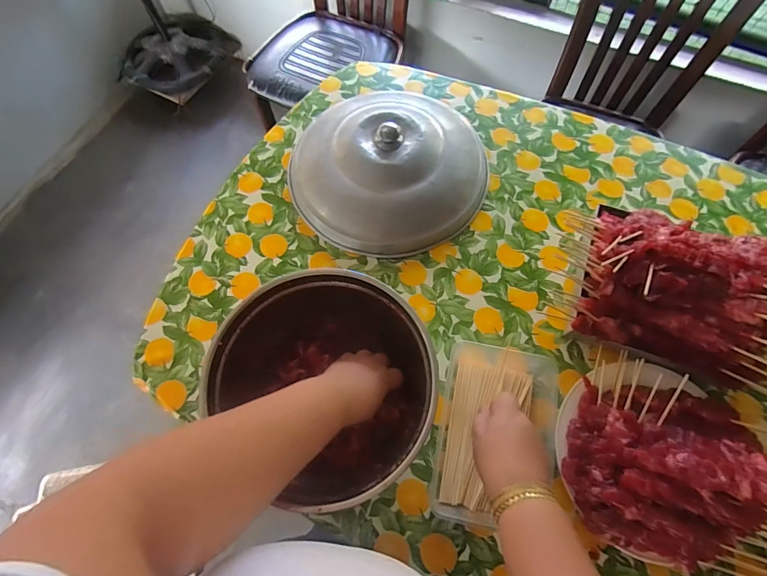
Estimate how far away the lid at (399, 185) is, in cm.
70.5
